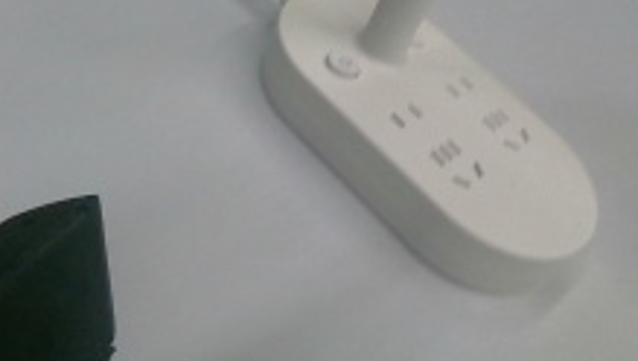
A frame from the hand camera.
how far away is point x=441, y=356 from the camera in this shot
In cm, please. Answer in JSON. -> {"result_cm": 24.3}
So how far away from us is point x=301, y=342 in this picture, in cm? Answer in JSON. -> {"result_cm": 22.8}
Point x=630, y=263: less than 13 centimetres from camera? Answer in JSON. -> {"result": false}
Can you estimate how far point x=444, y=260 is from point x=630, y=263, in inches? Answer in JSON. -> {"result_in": 4.8}
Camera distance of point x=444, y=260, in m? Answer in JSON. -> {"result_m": 0.259}
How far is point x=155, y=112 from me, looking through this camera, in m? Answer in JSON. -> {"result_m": 0.272}
